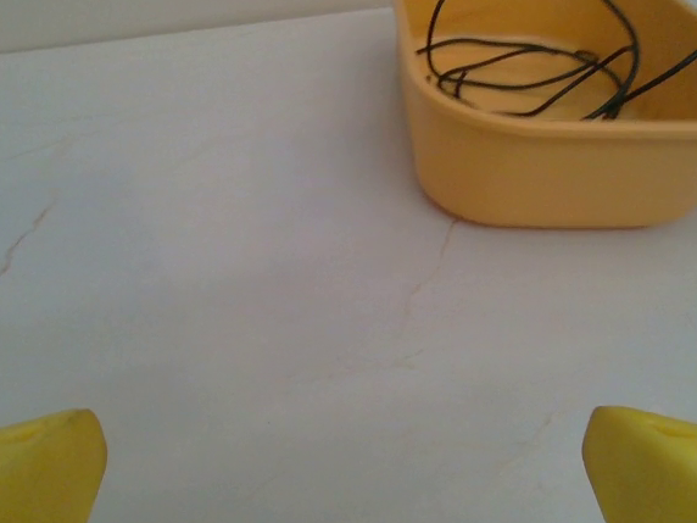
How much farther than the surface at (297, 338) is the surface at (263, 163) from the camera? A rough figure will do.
The surface at (263, 163) sits 8 centimeters further back.
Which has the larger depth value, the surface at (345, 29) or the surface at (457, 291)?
The more distant is the surface at (345, 29).
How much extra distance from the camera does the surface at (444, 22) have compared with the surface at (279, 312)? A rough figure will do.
I'd say 17 centimeters.
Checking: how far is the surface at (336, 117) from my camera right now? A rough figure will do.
31 centimeters or so.
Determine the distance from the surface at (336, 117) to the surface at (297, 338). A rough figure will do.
17 centimeters
